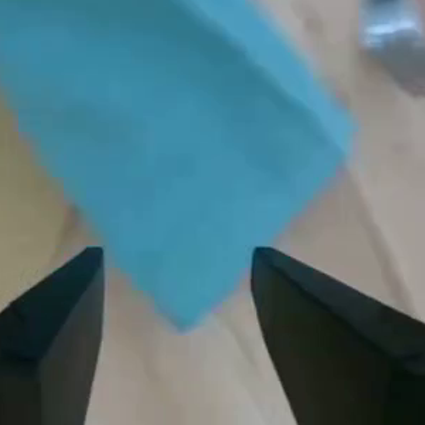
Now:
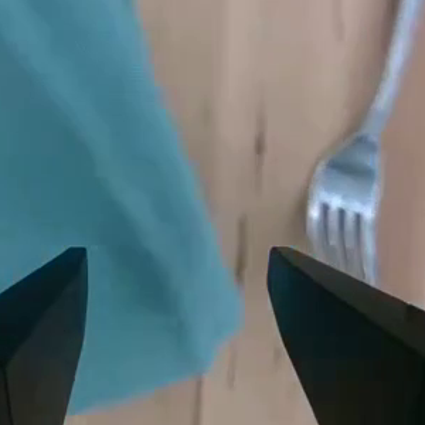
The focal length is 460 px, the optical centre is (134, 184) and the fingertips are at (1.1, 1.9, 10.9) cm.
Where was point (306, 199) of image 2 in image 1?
[362, 38]
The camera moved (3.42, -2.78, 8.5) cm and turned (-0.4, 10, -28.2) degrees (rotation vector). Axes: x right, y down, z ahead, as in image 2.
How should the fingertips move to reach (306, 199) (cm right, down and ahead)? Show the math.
Same point in image 1: (362, 38)
Lens distortion: small
With the camera's turn undone = (362, 38) rotated by (0.4, -10, 28.2) degrees = (310, 143)
Parallax in y = 143 - 199 = -56 px
Pixels from centre = 143 - 184 = -41 px
Depth = (focal length · move down - pixels from centre · move ahead) / parallax = (460 · (-2.78) - (-41) · 8.5) / (-56) = (-1278.8 - (-348.5)) / (-56) = -930.3 / (-56) = 16.6 cm
Right of the camera = (x - centre x) · depth / focal length = (306 - 134) · 16.6 / 460 = 6.2 cm
Down from the camera = (y - centre y) · depth / focal length = (199 - 184) · 16.6 / 460 = 0.5 cm
From the fingertips = (right, down, depth) - fingertips = (6.2, 0.5, 16.6) - (1.1, 1.9, 10.9) = (5.1, -1.4, 5.7) cm
Would closing now pinch that exact spot? no
